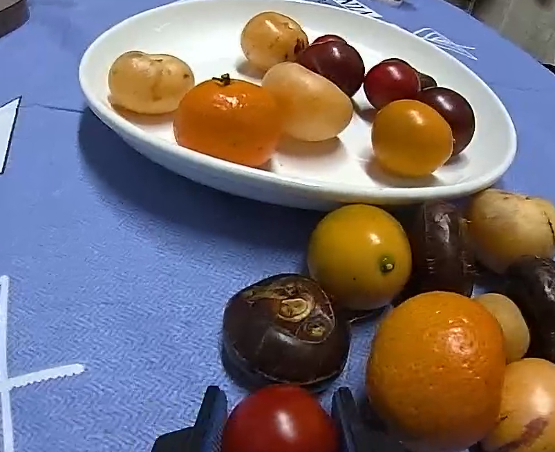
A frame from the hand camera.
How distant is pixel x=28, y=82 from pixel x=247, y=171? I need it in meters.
0.231
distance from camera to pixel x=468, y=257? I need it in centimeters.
13.9
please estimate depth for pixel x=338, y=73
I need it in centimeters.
22.7
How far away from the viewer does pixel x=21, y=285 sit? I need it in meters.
0.144
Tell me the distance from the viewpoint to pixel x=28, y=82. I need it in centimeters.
26.6
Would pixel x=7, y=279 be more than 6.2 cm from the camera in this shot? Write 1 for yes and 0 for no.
1
